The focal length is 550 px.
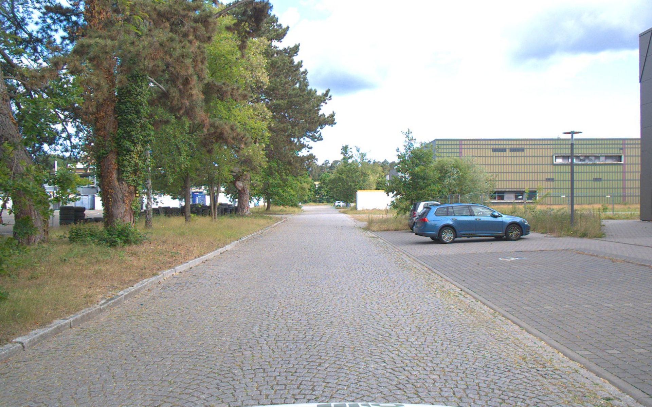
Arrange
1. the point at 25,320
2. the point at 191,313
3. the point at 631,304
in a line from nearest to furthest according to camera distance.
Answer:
the point at 25,320 < the point at 191,313 < the point at 631,304

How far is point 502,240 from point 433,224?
9.37ft

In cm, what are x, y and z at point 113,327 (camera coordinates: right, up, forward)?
(-288, -161, 727)

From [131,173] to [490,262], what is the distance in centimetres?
1021

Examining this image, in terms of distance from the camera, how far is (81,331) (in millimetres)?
7061

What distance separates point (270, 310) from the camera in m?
7.99

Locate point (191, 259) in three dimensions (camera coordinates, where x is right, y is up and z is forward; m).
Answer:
(-3.69, -1.51, 14.50)

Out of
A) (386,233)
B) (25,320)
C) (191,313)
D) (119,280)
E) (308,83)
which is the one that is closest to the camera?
(25,320)

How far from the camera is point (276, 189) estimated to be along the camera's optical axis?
6788 cm

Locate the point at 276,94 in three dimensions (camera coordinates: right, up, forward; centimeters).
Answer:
(-371, 683, 3704)

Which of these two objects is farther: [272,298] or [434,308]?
[272,298]

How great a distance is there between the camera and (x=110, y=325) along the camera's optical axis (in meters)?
7.50

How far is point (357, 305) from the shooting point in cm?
832

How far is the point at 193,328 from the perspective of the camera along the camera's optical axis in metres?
6.85

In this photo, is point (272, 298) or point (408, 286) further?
point (408, 286)

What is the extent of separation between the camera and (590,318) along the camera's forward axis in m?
7.70

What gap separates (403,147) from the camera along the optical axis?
33.3 meters

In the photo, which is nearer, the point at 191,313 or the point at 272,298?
the point at 191,313

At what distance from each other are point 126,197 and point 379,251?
8.10 m

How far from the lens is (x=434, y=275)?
41.4 ft

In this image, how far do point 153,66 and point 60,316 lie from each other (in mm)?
5516

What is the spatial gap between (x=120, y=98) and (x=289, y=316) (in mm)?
10409

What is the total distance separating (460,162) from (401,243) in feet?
174
